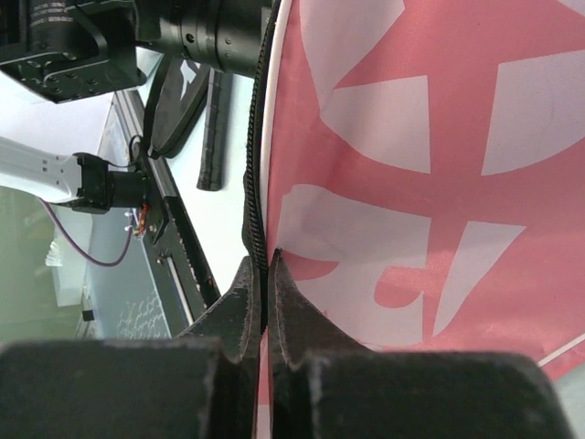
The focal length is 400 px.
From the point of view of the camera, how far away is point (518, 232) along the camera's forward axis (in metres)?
0.202

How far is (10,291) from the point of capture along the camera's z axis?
1407mm

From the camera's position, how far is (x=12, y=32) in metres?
0.235

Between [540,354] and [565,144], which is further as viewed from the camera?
[540,354]

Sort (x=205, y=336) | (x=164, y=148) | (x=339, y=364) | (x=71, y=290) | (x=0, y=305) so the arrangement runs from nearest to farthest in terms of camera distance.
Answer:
(x=339, y=364)
(x=205, y=336)
(x=164, y=148)
(x=71, y=290)
(x=0, y=305)

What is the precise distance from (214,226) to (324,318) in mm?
442

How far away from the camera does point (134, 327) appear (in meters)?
0.727

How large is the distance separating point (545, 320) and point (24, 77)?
348 millimetres

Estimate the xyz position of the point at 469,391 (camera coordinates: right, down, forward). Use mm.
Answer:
(14, 14, 32)

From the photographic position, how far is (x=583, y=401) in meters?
0.218

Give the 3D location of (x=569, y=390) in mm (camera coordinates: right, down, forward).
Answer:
(151, 93, 223)

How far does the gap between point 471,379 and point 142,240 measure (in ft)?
2.397

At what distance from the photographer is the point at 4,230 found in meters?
1.287

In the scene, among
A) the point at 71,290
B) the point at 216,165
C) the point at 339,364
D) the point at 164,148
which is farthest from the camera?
the point at 71,290

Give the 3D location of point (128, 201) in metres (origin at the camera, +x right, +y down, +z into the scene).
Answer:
(-0.278, -0.030, 0.651)

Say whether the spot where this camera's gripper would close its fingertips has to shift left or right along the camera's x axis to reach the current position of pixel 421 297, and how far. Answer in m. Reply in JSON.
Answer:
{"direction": "right", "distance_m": 0.077}

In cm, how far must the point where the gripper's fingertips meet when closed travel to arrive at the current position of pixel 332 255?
3.1

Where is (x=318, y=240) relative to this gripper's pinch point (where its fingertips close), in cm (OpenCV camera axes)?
(2.0, -0.9, 0.6)

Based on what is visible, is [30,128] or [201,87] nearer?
[201,87]

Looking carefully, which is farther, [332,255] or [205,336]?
[332,255]

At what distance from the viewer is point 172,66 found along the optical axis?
60.1cm

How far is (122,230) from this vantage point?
787 mm

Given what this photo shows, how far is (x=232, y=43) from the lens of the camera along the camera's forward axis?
0.228 m

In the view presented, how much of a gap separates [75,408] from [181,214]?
1.999 ft

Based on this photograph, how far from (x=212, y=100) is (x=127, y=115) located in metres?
0.389

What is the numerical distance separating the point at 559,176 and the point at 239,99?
36.3 cm

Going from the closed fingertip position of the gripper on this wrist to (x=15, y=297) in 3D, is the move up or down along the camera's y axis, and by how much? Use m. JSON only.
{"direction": "down", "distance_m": 0.281}
